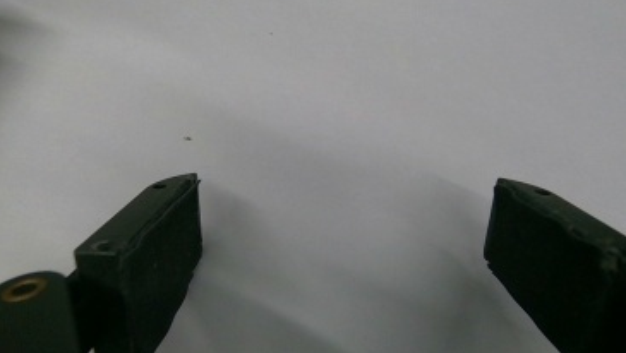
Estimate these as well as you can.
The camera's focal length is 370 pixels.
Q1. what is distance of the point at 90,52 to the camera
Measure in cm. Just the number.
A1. 12.7

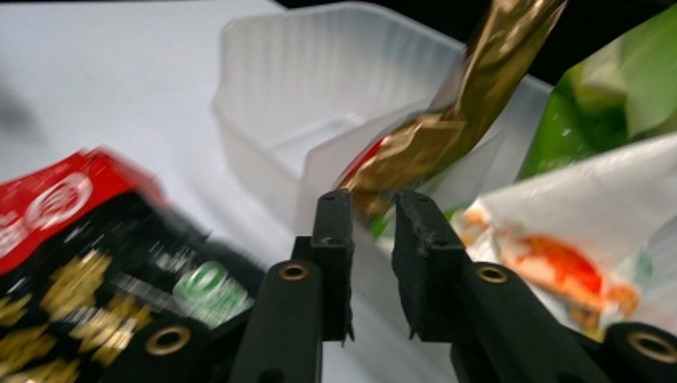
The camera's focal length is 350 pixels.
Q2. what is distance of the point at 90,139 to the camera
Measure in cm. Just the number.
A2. 23.4

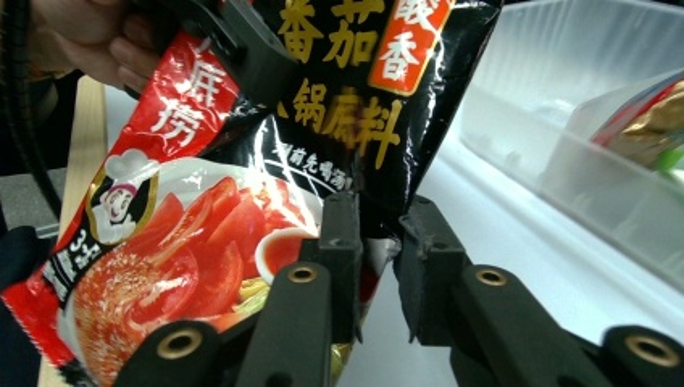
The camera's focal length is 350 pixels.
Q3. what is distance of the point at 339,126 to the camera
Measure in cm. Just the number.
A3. 10.2

